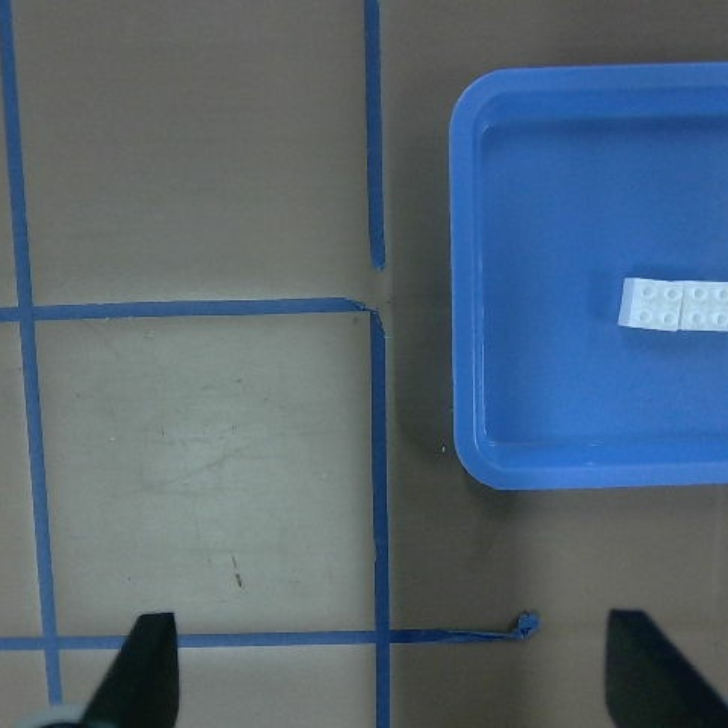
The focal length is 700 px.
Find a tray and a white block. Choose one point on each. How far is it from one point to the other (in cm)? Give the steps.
Tray: at (601, 175), depth ~ 46.9 cm
White block: at (651, 302), depth ~ 46.0 cm
Difference in the image plane ~ 9.1 cm
Depth difference = 46.9 - 46.0 = 0.9 cm
Distance = sqrt(difference in the image plane**2 + depth difference**2) = sqrt(9.1**2 + 0.9**2) = 9.1 cm
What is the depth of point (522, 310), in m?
0.480
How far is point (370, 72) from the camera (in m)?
0.464
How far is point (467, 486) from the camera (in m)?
0.496
